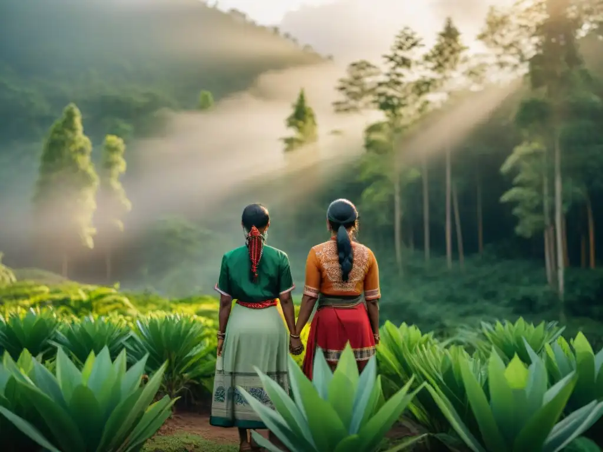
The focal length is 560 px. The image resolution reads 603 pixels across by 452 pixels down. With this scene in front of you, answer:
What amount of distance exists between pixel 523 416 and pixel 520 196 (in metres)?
15.6

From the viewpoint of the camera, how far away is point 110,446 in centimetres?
206

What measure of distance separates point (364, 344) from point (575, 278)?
14167 mm

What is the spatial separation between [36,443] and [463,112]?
18756mm

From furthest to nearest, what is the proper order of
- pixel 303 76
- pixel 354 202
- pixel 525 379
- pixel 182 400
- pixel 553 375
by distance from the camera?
1. pixel 303 76
2. pixel 354 202
3. pixel 182 400
4. pixel 553 375
5. pixel 525 379

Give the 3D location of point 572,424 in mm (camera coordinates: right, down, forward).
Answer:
(934, 684, 1949)

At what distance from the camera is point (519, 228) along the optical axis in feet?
56.0

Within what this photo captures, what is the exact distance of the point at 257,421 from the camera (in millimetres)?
3072

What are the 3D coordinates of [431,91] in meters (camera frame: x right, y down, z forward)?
(4.22, -4.37, 18.34)

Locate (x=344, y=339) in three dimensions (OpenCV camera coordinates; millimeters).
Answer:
(234, 614, 3057)

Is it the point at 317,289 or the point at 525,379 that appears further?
the point at 317,289

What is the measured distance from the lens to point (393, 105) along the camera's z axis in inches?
720

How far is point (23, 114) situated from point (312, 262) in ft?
132

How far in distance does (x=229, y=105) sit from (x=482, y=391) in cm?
4063

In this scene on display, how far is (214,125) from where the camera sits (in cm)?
3353

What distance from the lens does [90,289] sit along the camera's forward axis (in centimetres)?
1249

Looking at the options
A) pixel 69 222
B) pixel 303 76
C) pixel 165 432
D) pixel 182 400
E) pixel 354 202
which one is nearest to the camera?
pixel 165 432

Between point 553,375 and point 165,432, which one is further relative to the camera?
point 165,432

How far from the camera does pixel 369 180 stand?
72.7ft

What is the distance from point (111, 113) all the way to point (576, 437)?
43.1m

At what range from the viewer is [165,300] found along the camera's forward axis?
11578 mm

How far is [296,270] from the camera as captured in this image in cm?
1933
